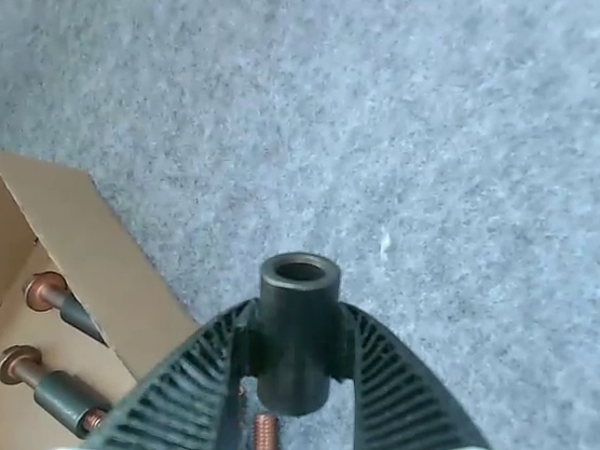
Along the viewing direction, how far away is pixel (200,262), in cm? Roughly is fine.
22cm
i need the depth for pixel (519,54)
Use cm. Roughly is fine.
16cm
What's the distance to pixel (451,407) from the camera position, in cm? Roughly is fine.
9cm
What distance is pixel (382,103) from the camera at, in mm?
186mm
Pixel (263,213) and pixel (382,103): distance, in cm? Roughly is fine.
7cm
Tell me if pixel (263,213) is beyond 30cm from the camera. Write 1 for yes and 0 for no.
0
